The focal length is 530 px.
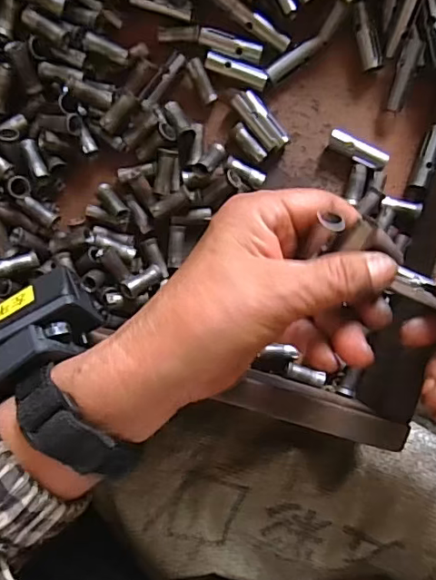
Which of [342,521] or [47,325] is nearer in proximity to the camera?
[47,325]

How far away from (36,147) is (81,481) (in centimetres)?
19.0

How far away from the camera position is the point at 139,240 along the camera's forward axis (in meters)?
0.33

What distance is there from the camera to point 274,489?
1.089 ft

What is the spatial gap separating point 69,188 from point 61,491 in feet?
0.60

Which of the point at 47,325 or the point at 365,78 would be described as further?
the point at 365,78

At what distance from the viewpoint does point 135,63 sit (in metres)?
0.32

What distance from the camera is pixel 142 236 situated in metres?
0.33

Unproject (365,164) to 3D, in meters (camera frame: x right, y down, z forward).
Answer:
(0.088, -0.072, 0.325)

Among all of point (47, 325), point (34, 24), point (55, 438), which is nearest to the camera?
point (55, 438)

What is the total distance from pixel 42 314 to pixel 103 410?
5.3 cm

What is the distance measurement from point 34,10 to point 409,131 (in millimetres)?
222

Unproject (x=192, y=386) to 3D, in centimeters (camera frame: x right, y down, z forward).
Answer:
(-1.1, 4.4, 23.4)

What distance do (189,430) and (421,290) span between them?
0.18 metres

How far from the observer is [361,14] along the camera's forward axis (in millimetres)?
322

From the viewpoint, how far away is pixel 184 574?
328mm

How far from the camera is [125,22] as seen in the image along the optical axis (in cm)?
32.5

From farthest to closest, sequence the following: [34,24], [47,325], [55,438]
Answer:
1. [34,24]
2. [47,325]
3. [55,438]

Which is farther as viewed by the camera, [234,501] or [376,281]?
[234,501]

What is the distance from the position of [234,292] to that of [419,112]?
0.637ft

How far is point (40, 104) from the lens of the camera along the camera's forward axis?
12.79 inches

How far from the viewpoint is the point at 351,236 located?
239mm

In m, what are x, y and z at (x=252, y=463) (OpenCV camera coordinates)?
(0.022, 0.113, 0.331)
